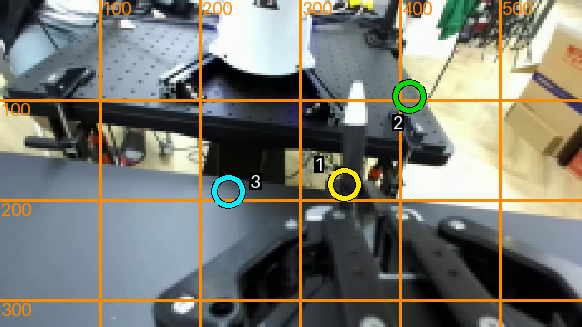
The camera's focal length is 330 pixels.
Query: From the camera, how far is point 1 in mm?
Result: 161 mm
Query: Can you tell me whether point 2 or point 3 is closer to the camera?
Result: Point 3
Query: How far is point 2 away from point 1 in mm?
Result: 542 mm
